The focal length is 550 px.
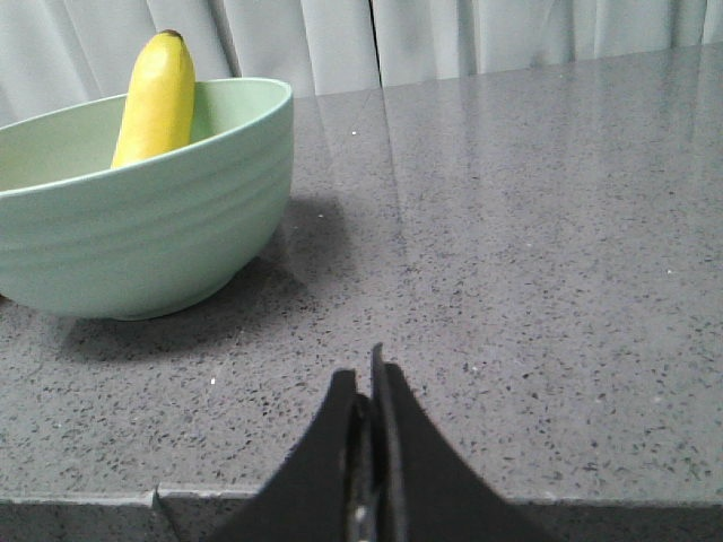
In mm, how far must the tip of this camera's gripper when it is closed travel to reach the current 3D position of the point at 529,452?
97

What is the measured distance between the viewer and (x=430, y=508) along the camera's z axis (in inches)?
2.64

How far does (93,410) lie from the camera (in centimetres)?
24.5

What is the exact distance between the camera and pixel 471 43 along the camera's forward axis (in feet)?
2.34

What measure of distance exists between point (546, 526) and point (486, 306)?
0.359ft

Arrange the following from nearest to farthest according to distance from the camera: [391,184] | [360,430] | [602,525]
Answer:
[360,430] < [602,525] < [391,184]

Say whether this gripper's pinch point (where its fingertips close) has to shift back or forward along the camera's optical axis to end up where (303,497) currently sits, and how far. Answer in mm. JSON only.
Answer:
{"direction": "back", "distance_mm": 46}

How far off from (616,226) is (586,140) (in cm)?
15.2

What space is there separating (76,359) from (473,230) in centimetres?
23.0

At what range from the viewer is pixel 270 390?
238mm

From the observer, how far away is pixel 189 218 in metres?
0.25

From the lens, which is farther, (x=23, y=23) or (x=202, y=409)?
(x=23, y=23)

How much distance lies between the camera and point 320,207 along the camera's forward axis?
0.41 m

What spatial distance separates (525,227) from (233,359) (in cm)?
18.5

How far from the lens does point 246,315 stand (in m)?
0.29

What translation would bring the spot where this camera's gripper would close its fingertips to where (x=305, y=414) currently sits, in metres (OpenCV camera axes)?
(-0.024, 0.030, 0.105)

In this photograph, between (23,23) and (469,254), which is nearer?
(469,254)

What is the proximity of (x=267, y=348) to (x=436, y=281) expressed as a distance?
0.309 ft

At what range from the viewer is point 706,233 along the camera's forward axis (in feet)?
0.96

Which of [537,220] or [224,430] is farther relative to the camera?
[537,220]

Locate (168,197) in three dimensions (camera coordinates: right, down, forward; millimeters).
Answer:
(-79, -26, 234)

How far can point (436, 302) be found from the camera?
0.28 meters

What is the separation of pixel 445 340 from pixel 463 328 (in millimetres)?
12

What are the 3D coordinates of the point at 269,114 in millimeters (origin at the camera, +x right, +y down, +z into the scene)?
(-41, -67, 260)

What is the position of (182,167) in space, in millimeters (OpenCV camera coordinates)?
(-72, -37, 230)

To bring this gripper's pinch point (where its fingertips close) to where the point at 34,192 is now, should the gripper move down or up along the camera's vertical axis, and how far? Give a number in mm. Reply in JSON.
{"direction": "up", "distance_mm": 57}

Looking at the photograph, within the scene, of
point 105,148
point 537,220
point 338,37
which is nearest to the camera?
point 537,220
